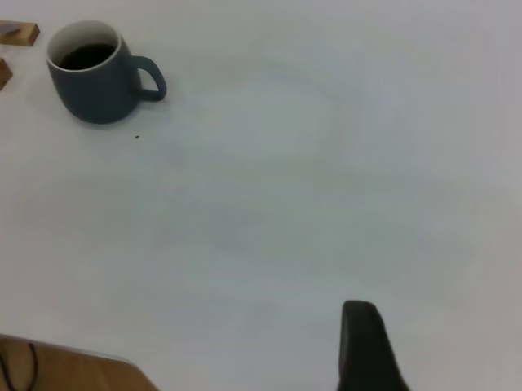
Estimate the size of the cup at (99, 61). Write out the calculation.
Actual size ≈ 11.9 cm
Opposite edges: (80, 22), (126, 116)
Size in pixels = sqrt((126 - 80)^2 + (116 - 22)^2) = 105 px
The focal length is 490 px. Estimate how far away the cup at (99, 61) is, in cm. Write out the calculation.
Distance from the camera = focal length * actual size / size in pixels = 490 * 11.9 / 105 = 55.5 cm
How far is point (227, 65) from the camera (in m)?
0.648
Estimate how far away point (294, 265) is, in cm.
50.5
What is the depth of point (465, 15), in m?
0.692
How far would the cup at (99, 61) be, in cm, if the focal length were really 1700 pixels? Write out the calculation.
Distance from the camera = focal length * actual size / size in pixels = 1700 * 11.9 / 105 = 192.7 cm
